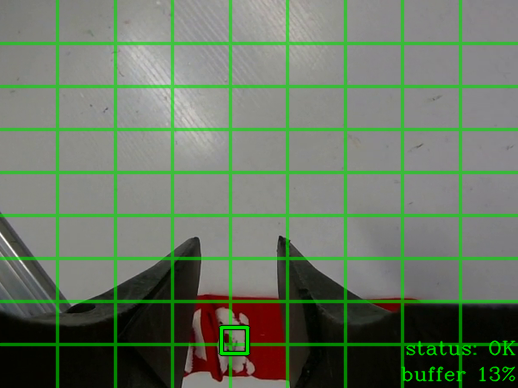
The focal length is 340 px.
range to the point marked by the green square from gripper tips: 19.9 cm
